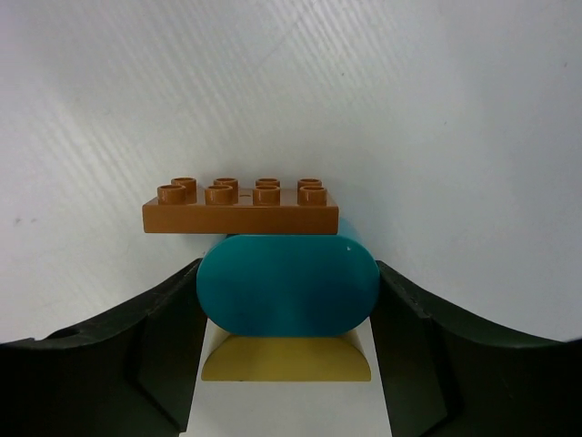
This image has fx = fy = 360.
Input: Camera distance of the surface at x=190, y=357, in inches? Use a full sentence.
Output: The camera sees the surface at x=190, y=357 at a depth of 4.6 inches.
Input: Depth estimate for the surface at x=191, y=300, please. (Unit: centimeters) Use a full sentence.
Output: In camera coordinates, the surface at x=191, y=300 has a depth of 11.9 centimeters.
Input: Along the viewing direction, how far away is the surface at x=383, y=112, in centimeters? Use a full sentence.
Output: The z-distance from the camera to the surface at x=383, y=112 is 14.1 centimeters.
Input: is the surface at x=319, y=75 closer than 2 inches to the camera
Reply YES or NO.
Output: NO.
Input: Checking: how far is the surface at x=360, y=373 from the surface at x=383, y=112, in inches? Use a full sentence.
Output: The Euclidean distance from the surface at x=360, y=373 to the surface at x=383, y=112 measures 3.9 inches.
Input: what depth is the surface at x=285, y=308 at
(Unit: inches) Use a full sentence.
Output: The distance between the lens and the surface at x=285, y=308 is 4.8 inches.
